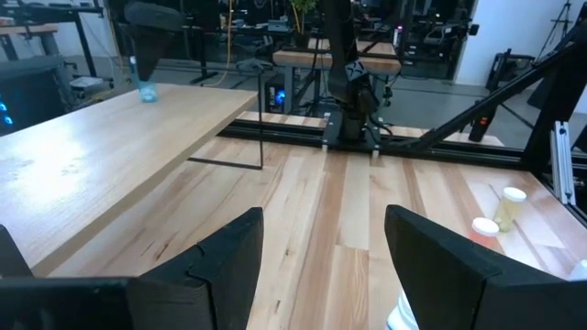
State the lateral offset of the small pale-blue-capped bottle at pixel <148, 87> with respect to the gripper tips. About 22.2 cm left, I think.
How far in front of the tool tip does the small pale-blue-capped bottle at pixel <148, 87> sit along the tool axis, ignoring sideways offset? That'd be 33.7 cm.
